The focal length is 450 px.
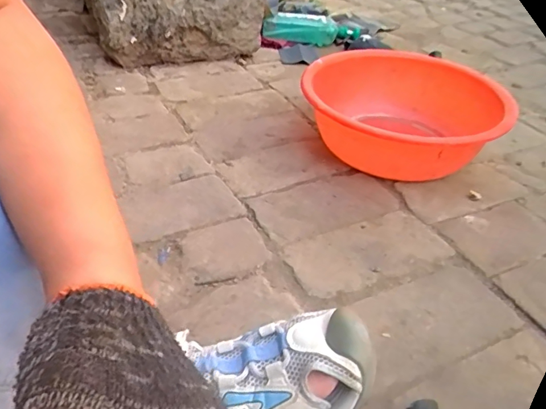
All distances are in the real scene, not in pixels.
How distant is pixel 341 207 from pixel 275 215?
0.110 meters

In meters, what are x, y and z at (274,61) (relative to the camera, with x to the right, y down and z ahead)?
(0.003, -0.389, 1.236)

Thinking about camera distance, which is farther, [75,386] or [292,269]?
[292,269]

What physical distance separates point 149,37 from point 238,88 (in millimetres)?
239

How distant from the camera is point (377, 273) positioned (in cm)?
60.6

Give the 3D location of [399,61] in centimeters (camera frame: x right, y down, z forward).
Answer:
(25.6, -29.0, 91.5)

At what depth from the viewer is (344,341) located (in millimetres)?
331

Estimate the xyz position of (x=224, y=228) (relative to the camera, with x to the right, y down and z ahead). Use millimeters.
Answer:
(-71, 36, 665)

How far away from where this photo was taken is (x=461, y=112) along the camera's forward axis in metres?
0.872

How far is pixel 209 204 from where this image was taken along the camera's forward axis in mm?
697

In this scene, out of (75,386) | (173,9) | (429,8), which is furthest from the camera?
(429,8)

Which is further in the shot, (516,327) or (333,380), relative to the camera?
(516,327)

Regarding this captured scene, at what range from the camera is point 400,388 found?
1.577ft

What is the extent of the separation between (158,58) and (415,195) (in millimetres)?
719

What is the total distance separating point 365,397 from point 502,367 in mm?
261

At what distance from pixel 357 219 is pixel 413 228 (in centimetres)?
8.4

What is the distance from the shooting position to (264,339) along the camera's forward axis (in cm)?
36.6

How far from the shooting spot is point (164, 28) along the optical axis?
1071 millimetres

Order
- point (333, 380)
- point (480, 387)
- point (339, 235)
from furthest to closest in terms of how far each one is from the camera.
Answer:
point (339, 235), point (480, 387), point (333, 380)

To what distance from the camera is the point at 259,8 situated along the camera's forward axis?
118.0 cm

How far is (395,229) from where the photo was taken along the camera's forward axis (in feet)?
2.228

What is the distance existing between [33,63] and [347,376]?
28.6 centimetres

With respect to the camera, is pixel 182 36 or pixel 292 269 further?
pixel 182 36
